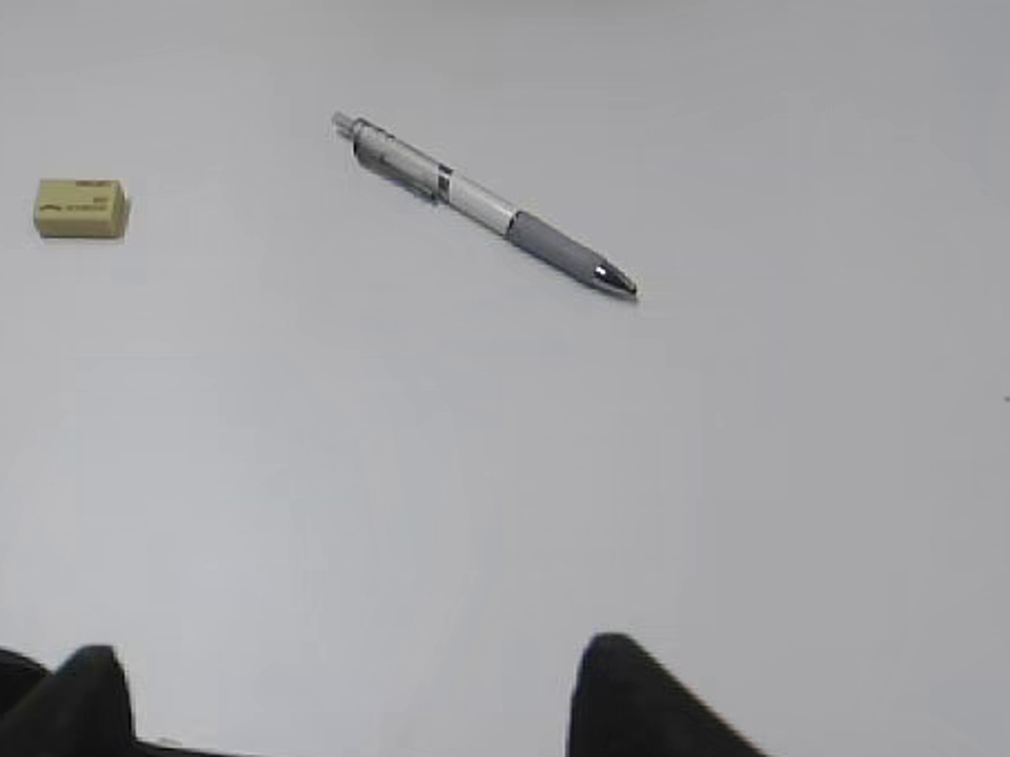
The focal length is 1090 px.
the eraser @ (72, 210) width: 22mm
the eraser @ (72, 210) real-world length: 35mm
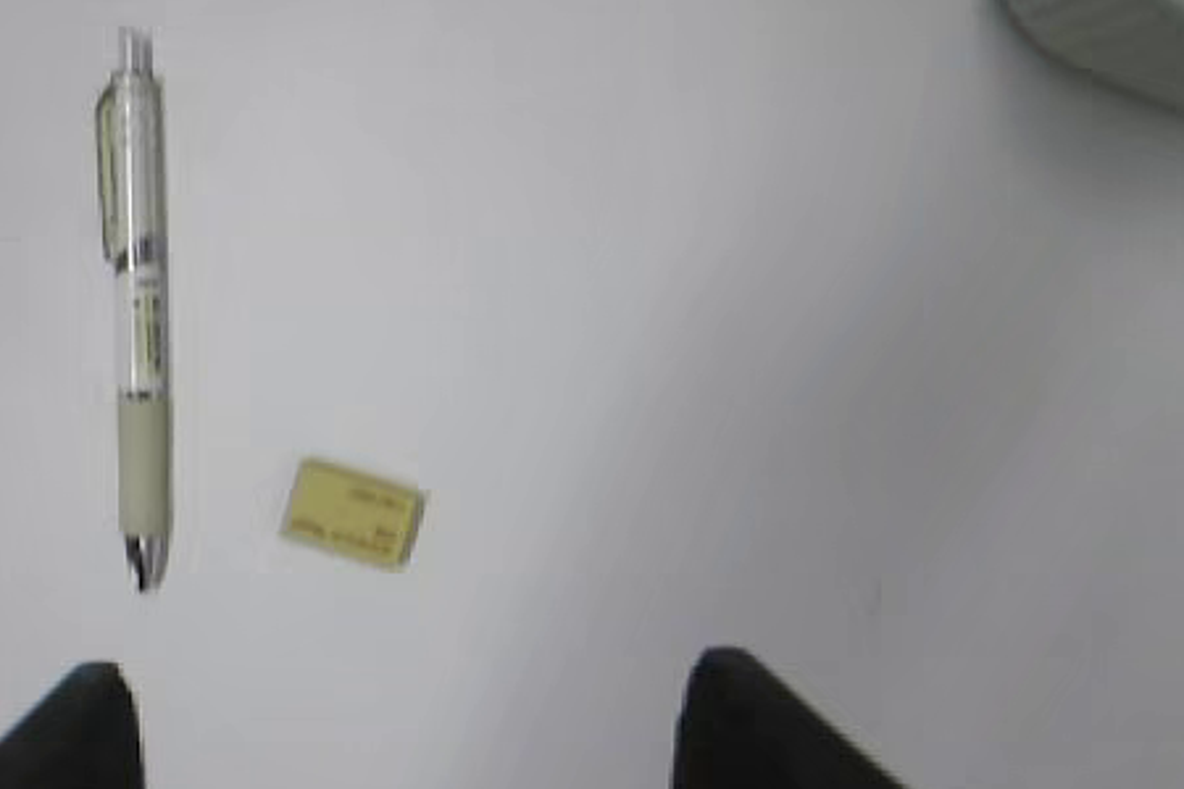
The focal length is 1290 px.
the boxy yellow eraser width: 20mm
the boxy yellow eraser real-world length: 32mm
